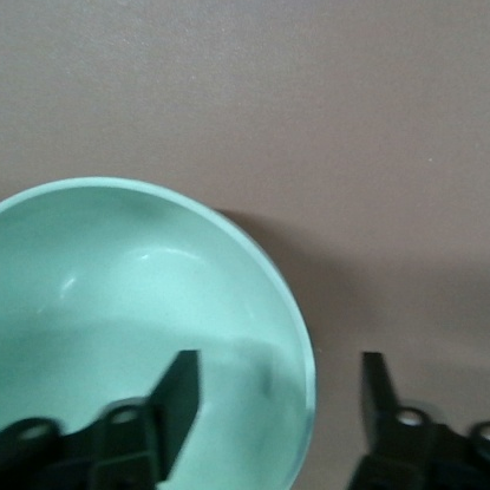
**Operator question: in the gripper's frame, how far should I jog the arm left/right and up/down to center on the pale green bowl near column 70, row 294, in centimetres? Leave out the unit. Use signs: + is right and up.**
(-8.8, 2.2)

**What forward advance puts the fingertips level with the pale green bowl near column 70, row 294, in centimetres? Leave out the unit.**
2.5

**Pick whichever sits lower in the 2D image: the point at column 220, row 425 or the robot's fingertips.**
the point at column 220, row 425

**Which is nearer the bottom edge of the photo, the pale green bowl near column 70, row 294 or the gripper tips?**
the gripper tips

